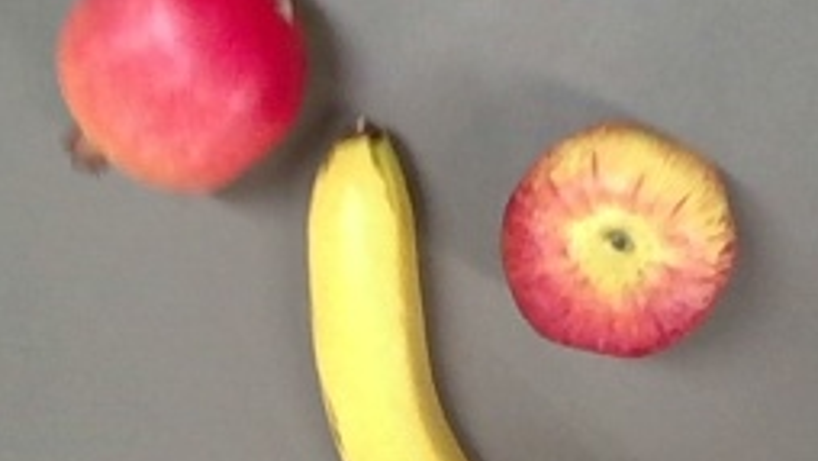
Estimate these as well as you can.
Edge to edge, the small round red-and-yellow streaked apple near (619, 233) spans 7.1 centimeters.
